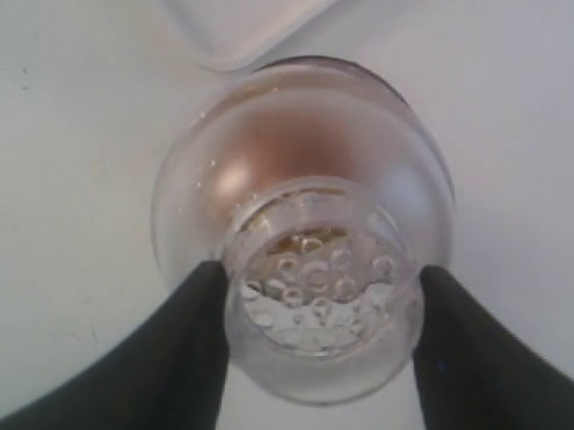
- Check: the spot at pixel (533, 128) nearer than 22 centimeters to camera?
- no
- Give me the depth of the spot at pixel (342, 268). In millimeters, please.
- around 105 millimeters
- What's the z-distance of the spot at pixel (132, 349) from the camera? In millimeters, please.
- around 85 millimeters
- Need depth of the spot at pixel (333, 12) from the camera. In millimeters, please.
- around 344 millimeters
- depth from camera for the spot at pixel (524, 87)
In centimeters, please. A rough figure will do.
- around 37 centimeters
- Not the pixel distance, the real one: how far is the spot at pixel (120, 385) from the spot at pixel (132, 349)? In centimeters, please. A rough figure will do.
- around 1 centimeter
